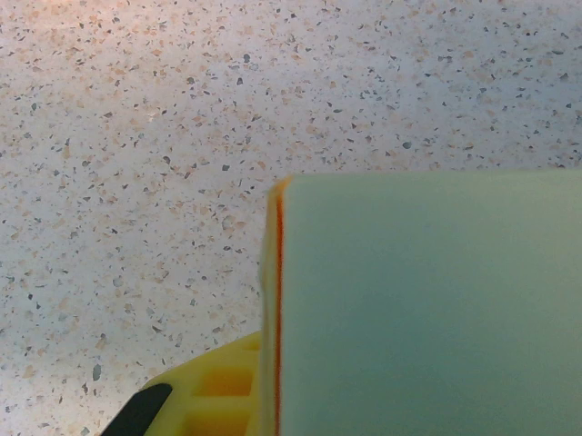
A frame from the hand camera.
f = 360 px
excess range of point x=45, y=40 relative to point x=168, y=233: 0.026 meters
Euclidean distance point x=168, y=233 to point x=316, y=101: 0.082 meters
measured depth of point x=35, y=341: 0.135 meters
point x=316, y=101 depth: 0.150 meters
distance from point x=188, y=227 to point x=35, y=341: 0.073 meters
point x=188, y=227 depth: 0.141 meters
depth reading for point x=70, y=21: 0.169 meters
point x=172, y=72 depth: 0.158 meters
